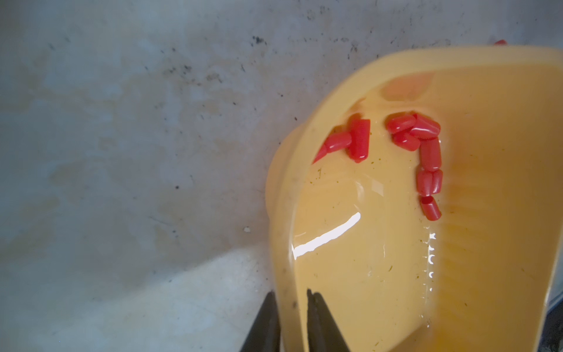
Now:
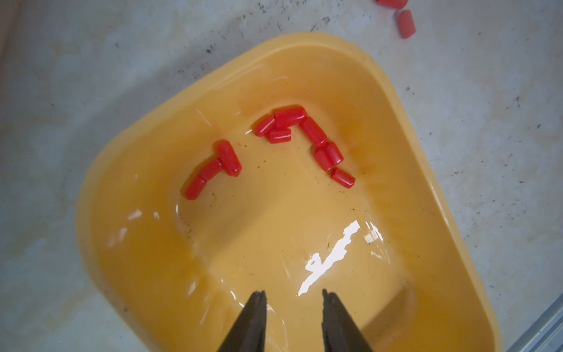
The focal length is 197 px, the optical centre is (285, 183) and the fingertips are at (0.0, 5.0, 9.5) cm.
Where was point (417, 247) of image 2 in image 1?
[470, 296]
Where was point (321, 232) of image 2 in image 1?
[388, 253]
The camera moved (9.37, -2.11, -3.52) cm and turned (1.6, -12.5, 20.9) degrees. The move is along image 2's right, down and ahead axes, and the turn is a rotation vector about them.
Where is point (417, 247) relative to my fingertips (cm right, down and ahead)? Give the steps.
In image 1: (470, 296)
Lens distortion: small
Without the rotation = (470, 296) rotated by (-1.6, 12.5, -20.9) degrees = (622, 233)
Shift in x = 622 − 417 = 205 px
Pixels from centre = 622 − 285 = 337 px
Depth = (focal length × move right − pixels from centre × move ahead) ÷ shift = (197 × 9.37 − 337 × (-3.52)) ÷ 205 = (1845.89 − (-1186.24)) ÷ 205 = 3032.13 ÷ 205 = 14.8 cm
Right of the camera ≈ 9.9 cm
Down from the camera ≈ 4.5 cm
From the fingertips = (right, down, depth) − fingertips = (9.9, 4.5, 14.8) − (0.0, 5.0, 9.5) = (9.9, -0.5, 5.3) cm
Would closing now pinch that exact spot? no
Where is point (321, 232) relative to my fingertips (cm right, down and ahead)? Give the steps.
In image 1: (388, 253)
Lens distortion: small
Without the rotation = (388, 253) rotated by (-1.6, 12.5, -20.9) degrees = (476, 214)
Shift in x = 476 − 321 = 155 px
Pixels from centre = 476 − 285 = 191 px
Depth = (focal length × move right − pixels from centre × move ahead) ÷ shift = (197 × 9.37 − 191 × (-3.52)) ÷ 155 = (1845.89 − (-672.32)) ÷ 155 = 2518.21 ÷ 155 = 16.2 cm
Right of the camera ≈ 2.9 cm
Down from the camera ≈ 3.8 cm
From the fingertips = (right, down, depth) − fingertips = (2.9, 3.8, 16.2) − (0.0, 5.0, 9.5) = (2.9, -1.2, 6.7) cm
Would closing now pinch that exact spot? no
